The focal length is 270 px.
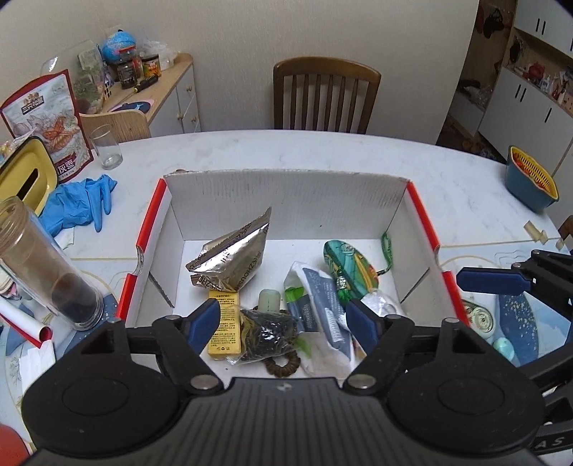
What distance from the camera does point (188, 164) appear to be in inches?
17.80

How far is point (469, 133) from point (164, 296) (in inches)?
120.67

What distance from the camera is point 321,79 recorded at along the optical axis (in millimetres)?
989

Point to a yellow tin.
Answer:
(25, 172)

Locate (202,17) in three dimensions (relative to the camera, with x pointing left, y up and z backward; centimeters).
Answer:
(31.4, 85.5, -73.2)

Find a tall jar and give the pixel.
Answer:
[47,265]

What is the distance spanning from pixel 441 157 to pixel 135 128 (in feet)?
2.310

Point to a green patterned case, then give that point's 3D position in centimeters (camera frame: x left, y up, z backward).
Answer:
(349, 269), at (-6.8, -3.1, -27.0)

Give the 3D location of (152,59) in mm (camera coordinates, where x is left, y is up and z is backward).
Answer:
(443, 606, -675)

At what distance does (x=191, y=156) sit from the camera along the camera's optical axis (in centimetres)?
46.8

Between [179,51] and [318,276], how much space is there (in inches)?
42.50

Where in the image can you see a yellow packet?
[224,323]

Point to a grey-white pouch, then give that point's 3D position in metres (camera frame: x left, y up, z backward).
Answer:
(319, 301), at (-0.032, -0.055, -0.232)

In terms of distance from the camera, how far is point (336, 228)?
342 mm

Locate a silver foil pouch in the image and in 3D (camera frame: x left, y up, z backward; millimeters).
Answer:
(233, 262), at (47, -22, -247)

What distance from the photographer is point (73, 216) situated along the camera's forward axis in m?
0.335

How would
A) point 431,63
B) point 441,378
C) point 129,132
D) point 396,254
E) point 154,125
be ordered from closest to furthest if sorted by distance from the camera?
point 441,378 < point 396,254 < point 129,132 < point 154,125 < point 431,63

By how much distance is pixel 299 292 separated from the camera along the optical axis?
255mm

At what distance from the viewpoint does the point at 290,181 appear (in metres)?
0.285

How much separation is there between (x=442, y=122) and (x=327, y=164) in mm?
1199

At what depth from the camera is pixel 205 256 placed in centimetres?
23.2

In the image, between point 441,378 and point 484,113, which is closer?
point 441,378
